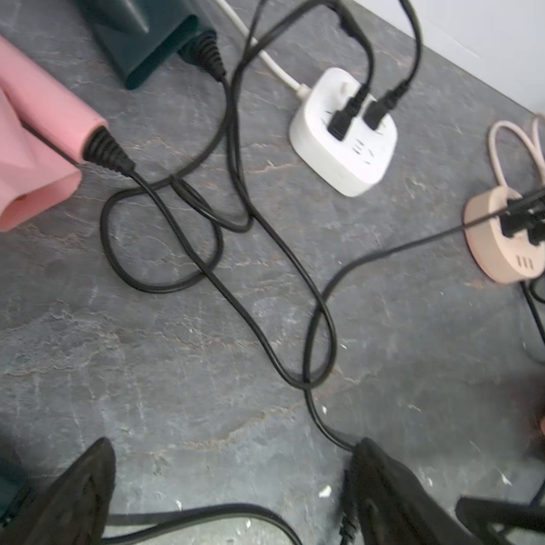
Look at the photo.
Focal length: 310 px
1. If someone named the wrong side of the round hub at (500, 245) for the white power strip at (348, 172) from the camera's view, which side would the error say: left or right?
right
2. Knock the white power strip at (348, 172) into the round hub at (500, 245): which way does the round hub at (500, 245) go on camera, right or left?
right
